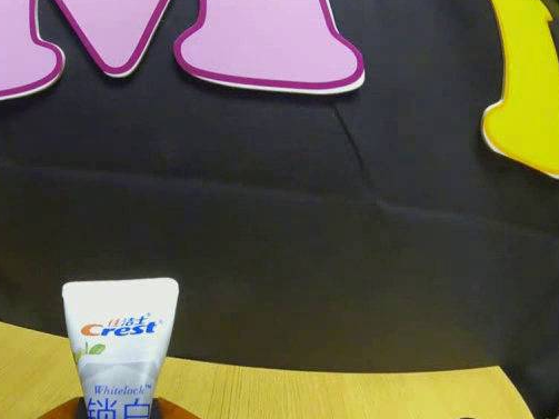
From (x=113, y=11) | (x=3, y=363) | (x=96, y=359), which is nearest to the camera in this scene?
(x=96, y=359)

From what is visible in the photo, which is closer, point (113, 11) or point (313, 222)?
point (113, 11)

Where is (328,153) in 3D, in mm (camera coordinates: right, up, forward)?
(44, 51, 298)

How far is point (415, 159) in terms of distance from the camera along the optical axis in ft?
1.01

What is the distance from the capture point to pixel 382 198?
317 millimetres

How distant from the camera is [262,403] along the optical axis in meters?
0.31

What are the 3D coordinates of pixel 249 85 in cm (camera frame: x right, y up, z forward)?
(-1.6, 11.0, 27.0)

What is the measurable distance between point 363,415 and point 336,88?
13.32 inches

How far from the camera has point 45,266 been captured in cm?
31.6

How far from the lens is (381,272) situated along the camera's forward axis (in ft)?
1.13

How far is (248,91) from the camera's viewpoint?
0.27m

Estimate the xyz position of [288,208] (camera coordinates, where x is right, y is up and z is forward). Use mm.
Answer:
(8, 1, 312)

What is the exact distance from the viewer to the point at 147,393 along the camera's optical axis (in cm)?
10.3

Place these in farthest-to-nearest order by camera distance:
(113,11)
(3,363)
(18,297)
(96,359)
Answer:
(18,297) > (3,363) > (113,11) > (96,359)

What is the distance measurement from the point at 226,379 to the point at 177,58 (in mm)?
355

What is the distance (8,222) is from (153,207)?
167 mm

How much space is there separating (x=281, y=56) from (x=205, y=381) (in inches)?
14.10

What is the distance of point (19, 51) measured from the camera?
0.731 feet

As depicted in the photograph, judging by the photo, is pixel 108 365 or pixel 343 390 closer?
pixel 108 365

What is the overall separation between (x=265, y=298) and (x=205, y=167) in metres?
0.16

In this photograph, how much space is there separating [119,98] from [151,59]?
0.05 meters

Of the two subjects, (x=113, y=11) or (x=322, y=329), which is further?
(x=322, y=329)

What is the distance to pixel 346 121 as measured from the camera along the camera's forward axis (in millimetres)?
291
